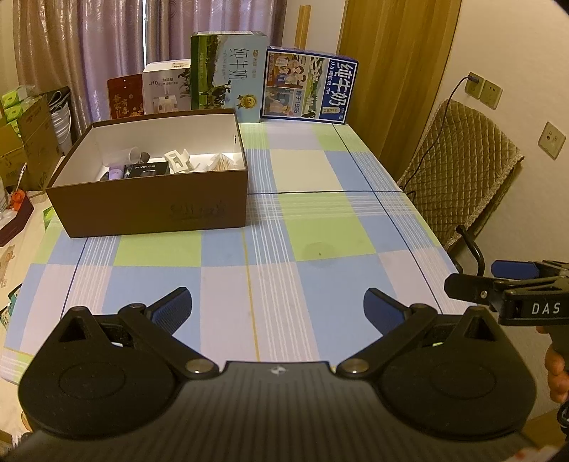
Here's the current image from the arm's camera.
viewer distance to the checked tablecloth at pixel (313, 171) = 601 millimetres.
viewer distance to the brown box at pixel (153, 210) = 381 millimetres.
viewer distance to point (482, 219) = 748 millimetres.
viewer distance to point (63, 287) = 307 millimetres.
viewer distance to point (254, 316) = 335 millimetres.
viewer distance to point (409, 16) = 636 millimetres.
